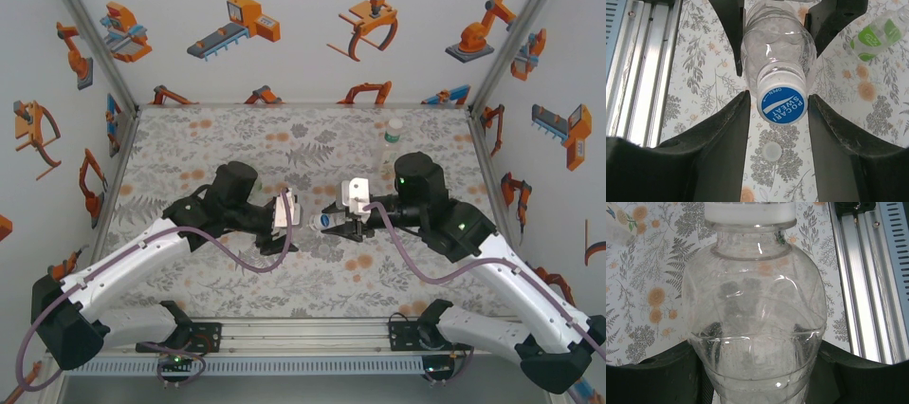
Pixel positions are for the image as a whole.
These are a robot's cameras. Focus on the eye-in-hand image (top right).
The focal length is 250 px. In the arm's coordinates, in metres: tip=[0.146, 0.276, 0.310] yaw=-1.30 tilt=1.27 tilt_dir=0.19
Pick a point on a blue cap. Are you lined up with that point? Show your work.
Blue cap: at (781, 99)
Spot straight below the gripper: (778, 99)
Offset right in the image ≈ 0.000 m
Offset up in the image ≈ -0.003 m
Image right, in the arm's axes = (cos(yaw), sin(yaw)) = (cos(-1.30), sin(-1.30)) = (0.267, -0.964)
Image up, in the arm's axes = (-sin(yaw), cos(yaw)) = (0.964, 0.267)
Move = offset right × image right + offset up × image up = 0.000 × (0.267, -0.964) + (-0.003) × (0.964, 0.267) = (-0.003, -0.001) m
Goal = tip + move = (0.146, 0.276) + (-0.003, -0.001) = (0.143, 0.275) m
Length of the move = √((-0.003)² + (-0.001)²) = 0.003 m
Lined up (within 0.02 m)? 0.003 < 0.02, so yes
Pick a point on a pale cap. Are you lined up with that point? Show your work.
Pale cap: at (772, 153)
Spot straight below the gripper: (778, 99)
Offset right in the image ≈ 0.069 m, ignoring height (the point only appears left of the landing spot because of the viewpoint)
Offset up in the image ≈ -0.014 m
Image right, in the arm's axes = (cos(yaw), sin(yaw)) = (cos(-1.30), sin(-1.30)) = (0.267, -0.964)
Image up, in the arm's axes = (-sin(yaw), cos(yaw)) = (0.964, 0.267)
Move = offset right × image right + offset up × image up = 0.069 × (0.267, -0.964) + (-0.014) × (0.964, 0.267) = (0.005, -0.070) m
Goal = tip + move = (0.146, 0.276) + (0.005, -0.070) = (0.151, 0.206) m
Length of the move = √(0.005² + (-0.070)²) = 0.070 m
Lined up (within 0.02 m)? 0.070 ≥ 0.02, so no
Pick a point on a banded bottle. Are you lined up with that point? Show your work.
Banded bottle: at (877, 36)
Spot straight below the gripper: (778, 99)
Offset right in the image ≈ 0.235 m
Offset up in the image ≈ 0.184 m
Image right, in the arm's axes = (cos(yaw), sin(yaw)) = (cos(-1.30), sin(-1.30)) = (0.267, -0.964)
Image up, in the arm's axes = (-sin(yaw), cos(yaw)) = (0.964, 0.267)
Move = offset right × image right + offset up × image up = 0.235 × (0.267, -0.964) + 0.184 × (0.964, 0.267) = (0.240, -0.177) m
Goal = tip + move = (0.146, 0.276) + (0.240, -0.177) = (0.386, 0.099) m
Length of the move = √(0.240² + (-0.177)²) = 0.298 m
Lined up (within 0.02 m)? 0.298 ≥ 0.02, so no
